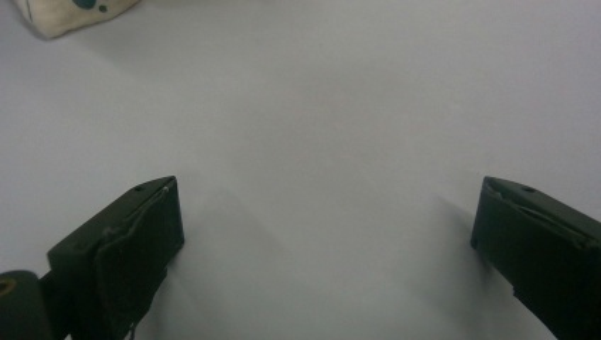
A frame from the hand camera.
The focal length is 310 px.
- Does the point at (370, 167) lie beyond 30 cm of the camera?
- no
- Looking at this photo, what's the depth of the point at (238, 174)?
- 12.3 cm
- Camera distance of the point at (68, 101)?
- 13.6 cm
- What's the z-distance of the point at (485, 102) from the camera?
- 13.8 cm
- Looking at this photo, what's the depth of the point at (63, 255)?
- 5.5 cm
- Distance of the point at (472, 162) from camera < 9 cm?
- no
